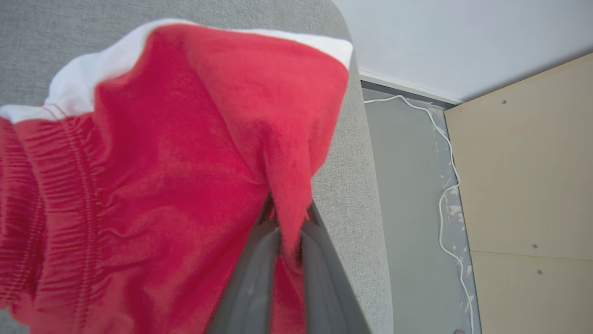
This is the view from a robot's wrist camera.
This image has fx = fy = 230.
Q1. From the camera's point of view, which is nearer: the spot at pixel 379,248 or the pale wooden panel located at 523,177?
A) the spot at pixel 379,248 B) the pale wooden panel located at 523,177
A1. A) the spot at pixel 379,248

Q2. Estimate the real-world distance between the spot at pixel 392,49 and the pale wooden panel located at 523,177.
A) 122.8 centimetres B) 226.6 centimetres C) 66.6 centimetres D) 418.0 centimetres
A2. C) 66.6 centimetres

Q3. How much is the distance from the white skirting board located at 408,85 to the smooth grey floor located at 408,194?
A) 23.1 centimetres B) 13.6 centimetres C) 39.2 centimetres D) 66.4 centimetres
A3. C) 39.2 centimetres

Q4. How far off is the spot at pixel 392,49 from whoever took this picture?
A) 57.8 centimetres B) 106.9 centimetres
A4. A) 57.8 centimetres

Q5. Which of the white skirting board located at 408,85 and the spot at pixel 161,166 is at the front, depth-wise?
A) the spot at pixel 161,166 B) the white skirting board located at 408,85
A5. A) the spot at pixel 161,166

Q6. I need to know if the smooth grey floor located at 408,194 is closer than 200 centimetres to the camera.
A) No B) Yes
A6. B) Yes

